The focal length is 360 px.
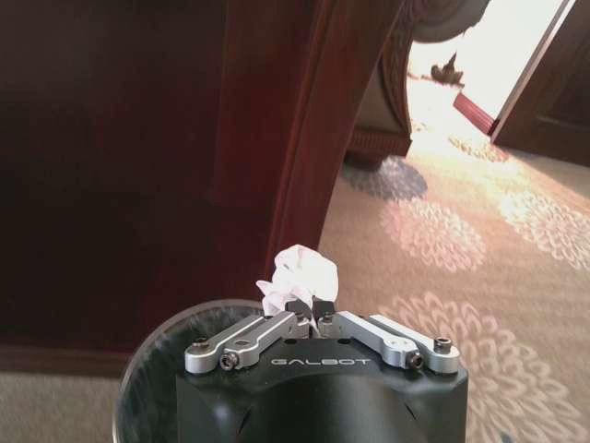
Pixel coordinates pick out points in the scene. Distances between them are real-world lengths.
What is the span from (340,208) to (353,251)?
0.639 feet

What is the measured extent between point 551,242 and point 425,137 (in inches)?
30.52

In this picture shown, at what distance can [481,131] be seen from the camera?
201.5 cm

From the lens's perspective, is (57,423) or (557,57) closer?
(57,423)

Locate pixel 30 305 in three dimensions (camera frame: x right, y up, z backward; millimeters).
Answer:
(-427, -133, -587)

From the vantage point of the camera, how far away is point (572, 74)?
1577 mm

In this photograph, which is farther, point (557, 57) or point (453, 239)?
point (557, 57)

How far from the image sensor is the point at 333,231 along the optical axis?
1.022 metres

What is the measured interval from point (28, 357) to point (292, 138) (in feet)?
1.696

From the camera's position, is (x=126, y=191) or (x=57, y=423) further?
(x=126, y=191)

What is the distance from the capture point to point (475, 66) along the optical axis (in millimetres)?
2115

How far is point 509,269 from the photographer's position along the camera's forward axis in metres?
1.040

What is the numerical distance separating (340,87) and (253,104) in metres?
0.420

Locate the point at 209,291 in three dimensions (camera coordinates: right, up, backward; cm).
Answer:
(-15.2, -12.6, -67.6)

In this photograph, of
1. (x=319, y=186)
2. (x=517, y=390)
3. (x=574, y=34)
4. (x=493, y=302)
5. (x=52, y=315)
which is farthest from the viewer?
(x=574, y=34)

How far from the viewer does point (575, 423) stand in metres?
0.693

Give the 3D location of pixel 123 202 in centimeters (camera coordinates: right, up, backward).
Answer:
(-38.3, 4.9, -81.9)

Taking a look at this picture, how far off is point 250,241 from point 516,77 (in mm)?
1670

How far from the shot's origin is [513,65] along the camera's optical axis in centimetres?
175.6

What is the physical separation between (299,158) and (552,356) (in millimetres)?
793

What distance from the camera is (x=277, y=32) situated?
0.673 m

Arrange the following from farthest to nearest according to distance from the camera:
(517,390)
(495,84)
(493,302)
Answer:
(495,84) > (493,302) > (517,390)

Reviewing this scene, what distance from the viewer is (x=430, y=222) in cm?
115.2
